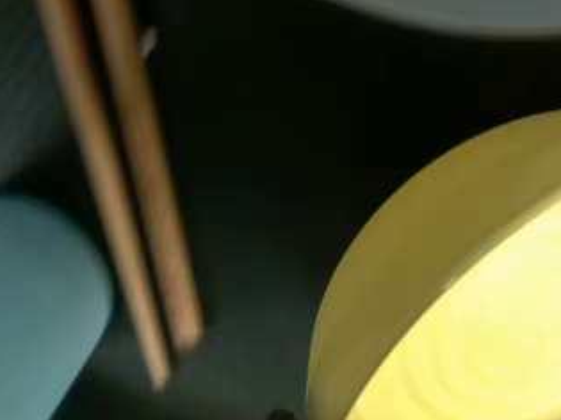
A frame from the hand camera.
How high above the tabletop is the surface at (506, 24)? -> 1.6 cm
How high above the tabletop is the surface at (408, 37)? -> 0.0 cm
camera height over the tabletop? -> 14.8 cm
